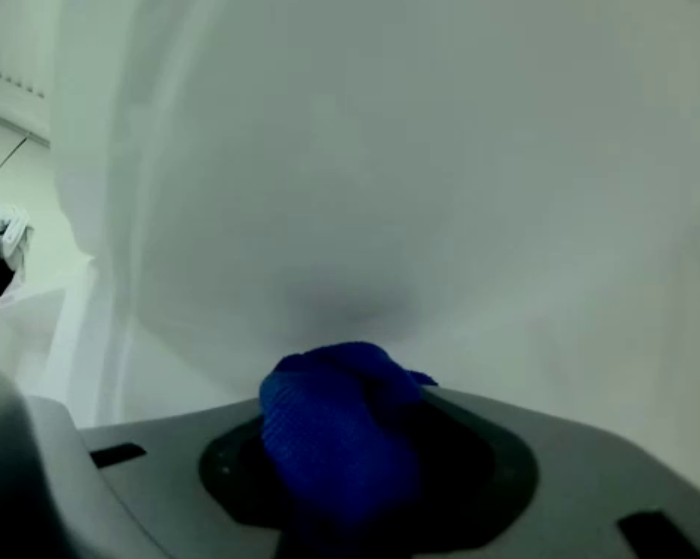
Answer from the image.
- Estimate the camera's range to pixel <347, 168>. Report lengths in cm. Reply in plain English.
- About 8 cm.
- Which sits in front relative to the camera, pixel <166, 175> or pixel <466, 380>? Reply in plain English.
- The nearer one is pixel <166, 175>.
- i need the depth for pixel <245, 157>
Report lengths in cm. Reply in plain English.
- The camera is 7 cm from pixel <245, 157>.
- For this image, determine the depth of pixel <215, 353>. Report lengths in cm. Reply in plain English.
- It's 8 cm away.
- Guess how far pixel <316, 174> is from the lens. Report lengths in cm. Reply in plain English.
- Somewhere near 8 cm.
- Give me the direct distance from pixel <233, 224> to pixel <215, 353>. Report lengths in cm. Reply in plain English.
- 5 cm
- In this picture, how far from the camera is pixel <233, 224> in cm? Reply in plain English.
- It's roughly 8 cm from the lens.
